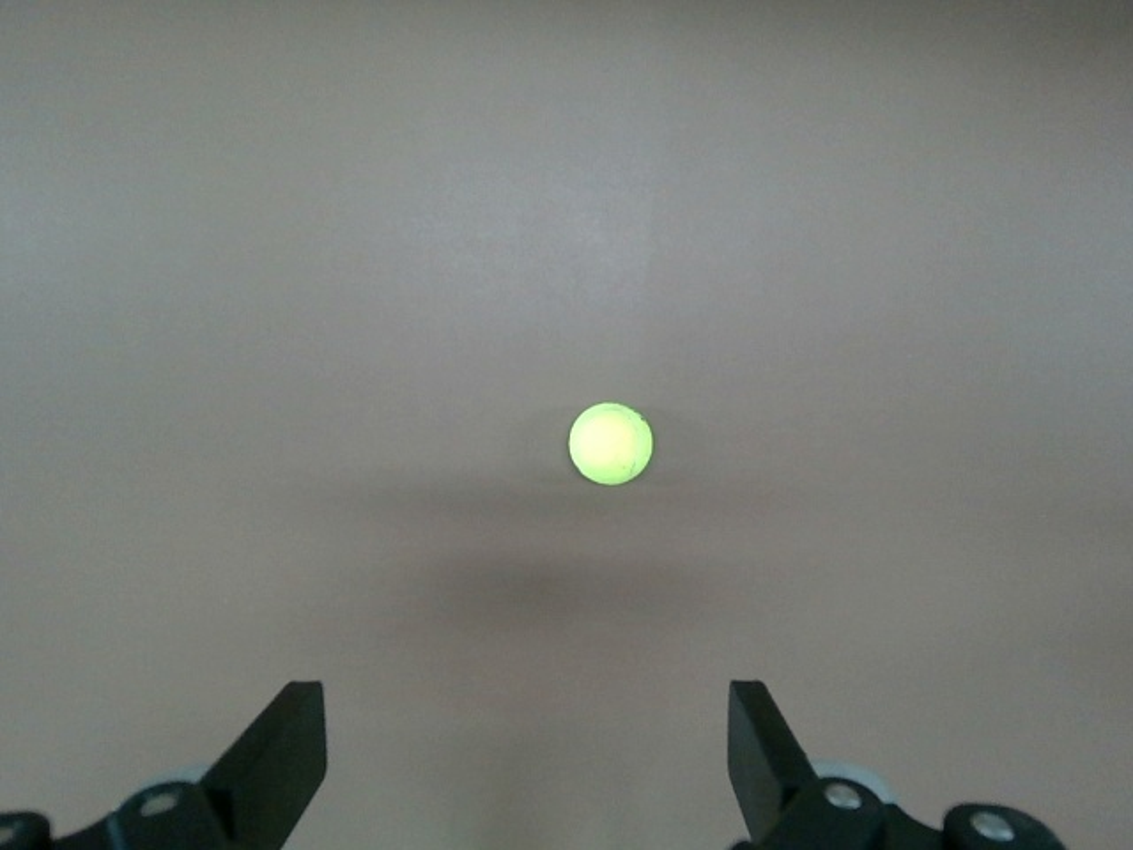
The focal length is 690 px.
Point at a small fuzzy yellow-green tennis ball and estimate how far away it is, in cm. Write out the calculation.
Location: (611, 438)
Edge pixels: (582, 415), (639, 472)
Size in the image = √((639 - 582)² + (472 - 415)²) = 81 px
Actual size ≈ 6.4 cm
Depth = focal length × actual size / size in the image = 690 × 6.4 / 81 = 54.5 cm
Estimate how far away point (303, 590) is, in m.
0.591
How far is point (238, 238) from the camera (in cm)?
55.1
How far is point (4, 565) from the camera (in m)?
0.587
